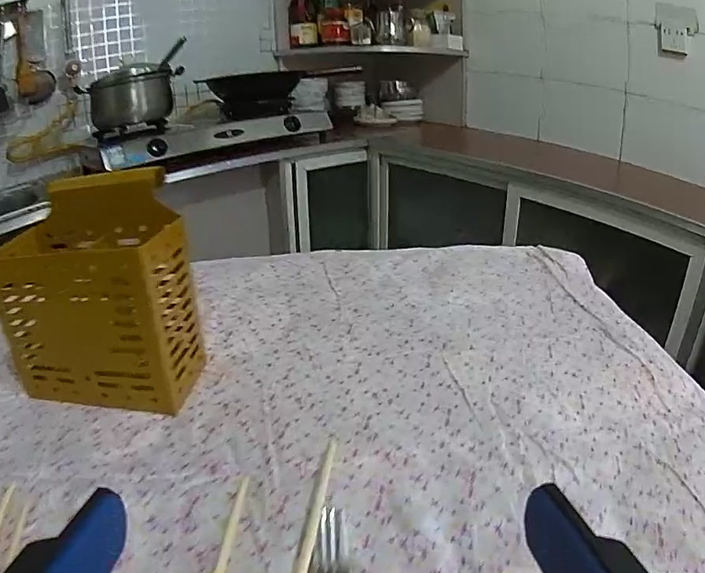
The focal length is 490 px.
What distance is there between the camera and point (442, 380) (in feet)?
1.210

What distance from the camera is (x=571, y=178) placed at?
1058 millimetres

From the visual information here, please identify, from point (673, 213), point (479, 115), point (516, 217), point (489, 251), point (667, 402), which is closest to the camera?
point (667, 402)

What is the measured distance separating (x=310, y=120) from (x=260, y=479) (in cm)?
132.5

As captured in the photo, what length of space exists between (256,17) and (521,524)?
1.977 m

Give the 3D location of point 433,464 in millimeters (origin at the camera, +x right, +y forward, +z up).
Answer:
(52, 288, -111)

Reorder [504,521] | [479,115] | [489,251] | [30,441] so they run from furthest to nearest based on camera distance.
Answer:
1. [479,115]
2. [489,251]
3. [30,441]
4. [504,521]

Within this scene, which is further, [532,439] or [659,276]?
[659,276]

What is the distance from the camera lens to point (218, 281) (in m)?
0.539

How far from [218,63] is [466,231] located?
113.6cm

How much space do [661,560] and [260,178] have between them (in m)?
1.346

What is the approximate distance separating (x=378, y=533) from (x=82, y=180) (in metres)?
0.347

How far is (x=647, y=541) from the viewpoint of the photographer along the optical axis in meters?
0.217

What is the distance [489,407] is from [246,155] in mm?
1112

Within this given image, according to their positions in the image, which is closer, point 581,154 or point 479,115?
point 581,154

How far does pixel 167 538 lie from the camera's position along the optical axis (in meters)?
0.234

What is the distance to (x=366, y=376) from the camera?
0.376 m

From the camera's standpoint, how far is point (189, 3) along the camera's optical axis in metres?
1.517

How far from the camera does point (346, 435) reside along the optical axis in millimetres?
315

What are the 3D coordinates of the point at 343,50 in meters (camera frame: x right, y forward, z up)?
(-0.024, 1.691, 0.902)

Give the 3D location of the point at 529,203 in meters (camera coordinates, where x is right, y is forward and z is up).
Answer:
(0.444, 1.155, 0.215)

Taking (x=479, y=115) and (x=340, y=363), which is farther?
(x=479, y=115)

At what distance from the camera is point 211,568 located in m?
0.218
